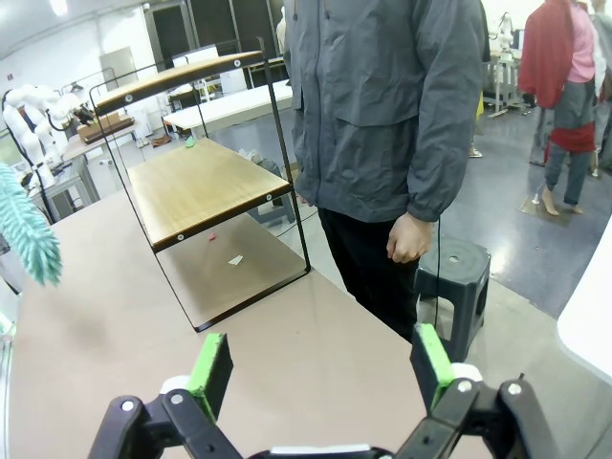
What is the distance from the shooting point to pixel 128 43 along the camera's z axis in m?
4.747

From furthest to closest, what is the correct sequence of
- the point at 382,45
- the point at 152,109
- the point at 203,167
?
the point at 152,109, the point at 203,167, the point at 382,45

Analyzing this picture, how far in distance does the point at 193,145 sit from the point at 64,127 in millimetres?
1861

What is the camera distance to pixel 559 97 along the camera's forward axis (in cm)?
147.9

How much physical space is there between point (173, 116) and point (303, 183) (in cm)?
167.3

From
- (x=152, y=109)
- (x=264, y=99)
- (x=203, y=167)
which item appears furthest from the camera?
(x=152, y=109)

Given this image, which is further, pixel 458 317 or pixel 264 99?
pixel 264 99

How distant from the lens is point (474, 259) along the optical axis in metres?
1.146

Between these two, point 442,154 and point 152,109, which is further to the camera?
point 152,109

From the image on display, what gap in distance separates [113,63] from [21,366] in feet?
19.676

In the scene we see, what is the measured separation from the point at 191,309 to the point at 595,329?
0.610 metres

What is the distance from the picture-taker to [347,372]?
15.53 inches

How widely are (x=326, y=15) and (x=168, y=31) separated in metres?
6.554

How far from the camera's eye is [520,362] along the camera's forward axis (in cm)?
109.6

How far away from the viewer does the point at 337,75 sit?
0.570 m

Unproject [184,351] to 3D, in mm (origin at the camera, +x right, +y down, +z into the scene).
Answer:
(-176, 164, 457)

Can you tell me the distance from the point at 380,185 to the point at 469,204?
1728 millimetres

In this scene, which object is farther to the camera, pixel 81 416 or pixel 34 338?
pixel 34 338

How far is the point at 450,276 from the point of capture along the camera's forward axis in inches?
43.07

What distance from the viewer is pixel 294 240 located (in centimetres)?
227.1

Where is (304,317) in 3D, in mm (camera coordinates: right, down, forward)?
(-3, 114, 482)

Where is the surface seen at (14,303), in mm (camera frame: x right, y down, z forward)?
(-882, 199, 757)

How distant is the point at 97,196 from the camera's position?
8.224 ft
